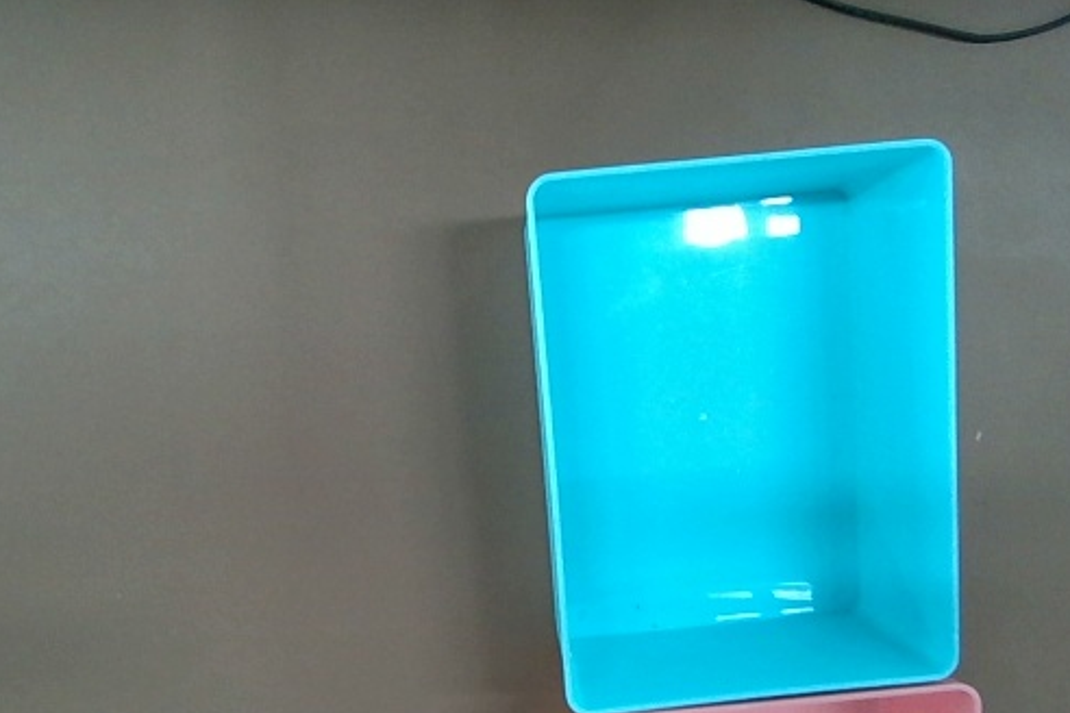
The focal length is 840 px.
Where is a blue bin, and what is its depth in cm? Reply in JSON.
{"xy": [740, 314], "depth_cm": 58.4}
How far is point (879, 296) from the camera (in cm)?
55.0
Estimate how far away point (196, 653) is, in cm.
60.4
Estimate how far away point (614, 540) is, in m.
0.599
